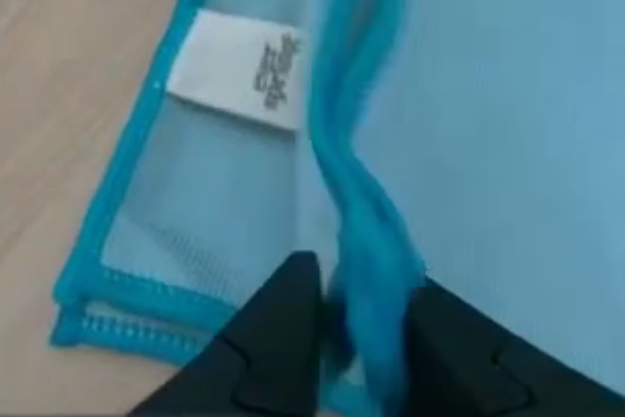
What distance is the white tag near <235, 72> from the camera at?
Estimated at 16.1 centimetres.
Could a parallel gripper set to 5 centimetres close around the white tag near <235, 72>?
Yes
